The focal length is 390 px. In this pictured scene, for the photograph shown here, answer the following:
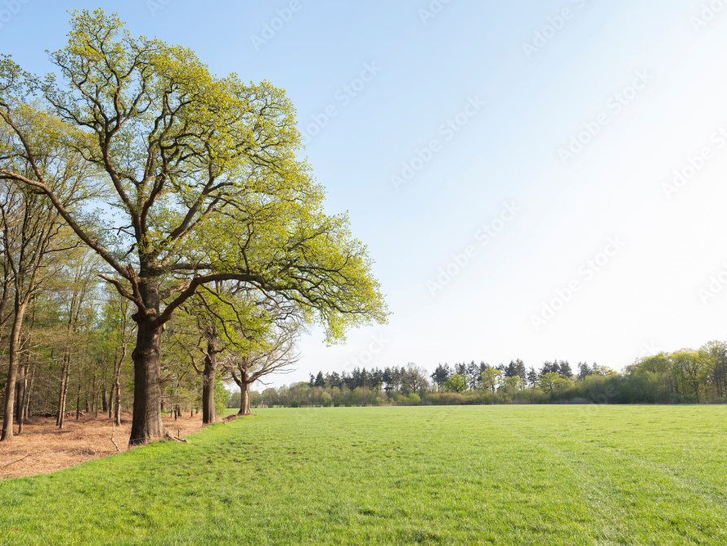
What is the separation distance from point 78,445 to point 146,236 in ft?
32.8

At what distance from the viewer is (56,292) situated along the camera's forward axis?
28981 millimetres

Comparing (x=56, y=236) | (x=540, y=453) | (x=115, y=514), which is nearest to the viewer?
(x=115, y=514)

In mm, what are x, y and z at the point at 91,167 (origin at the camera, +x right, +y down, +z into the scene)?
(-14100, -5476, 20957)

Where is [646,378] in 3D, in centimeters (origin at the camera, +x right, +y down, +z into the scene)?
(5288, 1971, 7056)

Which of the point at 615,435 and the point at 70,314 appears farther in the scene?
the point at 70,314

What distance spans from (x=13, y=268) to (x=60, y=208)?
8955 millimetres

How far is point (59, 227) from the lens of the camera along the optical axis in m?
21.7

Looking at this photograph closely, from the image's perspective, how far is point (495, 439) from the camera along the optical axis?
17412 millimetres

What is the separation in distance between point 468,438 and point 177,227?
15951mm

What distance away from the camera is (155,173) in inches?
666

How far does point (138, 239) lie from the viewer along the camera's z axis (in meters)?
16.3

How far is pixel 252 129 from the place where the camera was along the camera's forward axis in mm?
15118

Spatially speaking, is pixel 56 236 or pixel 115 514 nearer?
pixel 115 514

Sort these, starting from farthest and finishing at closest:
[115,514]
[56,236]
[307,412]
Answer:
[307,412] > [56,236] > [115,514]

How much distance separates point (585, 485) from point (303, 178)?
13079 mm

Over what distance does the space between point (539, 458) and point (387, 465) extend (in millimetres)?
4863

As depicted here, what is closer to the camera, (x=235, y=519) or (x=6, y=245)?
(x=235, y=519)

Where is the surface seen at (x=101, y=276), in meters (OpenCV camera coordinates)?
(-8.30, 0.11, 12.83)

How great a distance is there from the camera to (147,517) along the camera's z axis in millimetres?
7675

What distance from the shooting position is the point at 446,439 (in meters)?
18.3

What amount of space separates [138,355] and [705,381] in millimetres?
90520

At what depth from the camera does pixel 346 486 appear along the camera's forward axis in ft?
31.6
